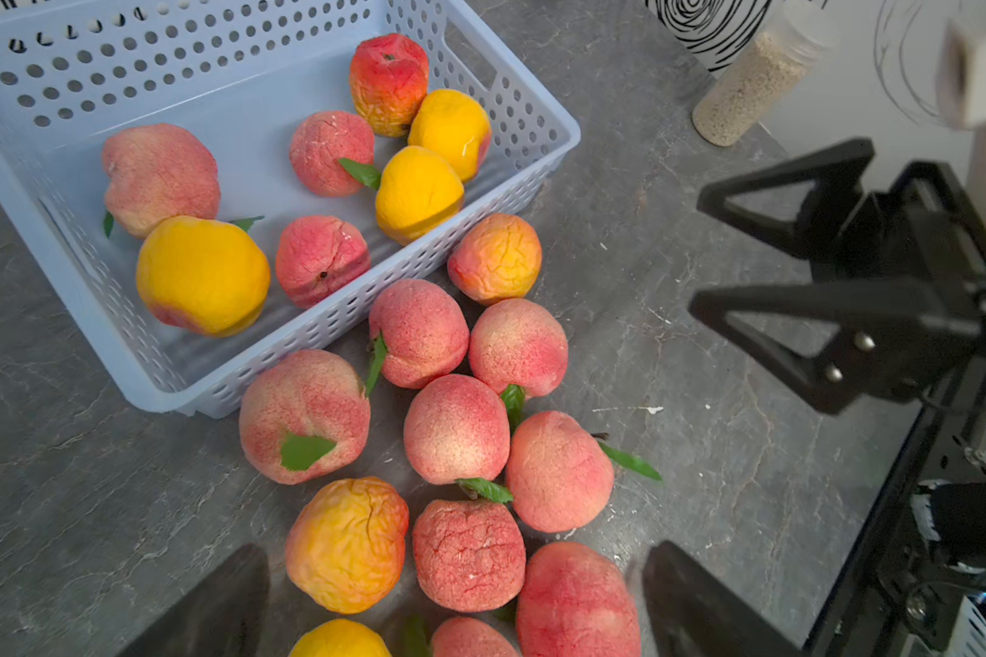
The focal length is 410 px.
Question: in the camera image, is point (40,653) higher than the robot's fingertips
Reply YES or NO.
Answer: NO.

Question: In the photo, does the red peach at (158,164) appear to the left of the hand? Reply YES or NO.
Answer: YES.

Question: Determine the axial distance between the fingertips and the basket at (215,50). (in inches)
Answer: 13.0 inches.

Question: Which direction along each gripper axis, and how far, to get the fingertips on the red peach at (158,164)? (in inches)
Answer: 7.2 inches to the left, 2.3 inches up, 8.2 inches forward.

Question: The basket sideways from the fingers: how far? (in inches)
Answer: 7.6 inches to the left.

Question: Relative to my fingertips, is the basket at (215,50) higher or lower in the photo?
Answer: Higher.

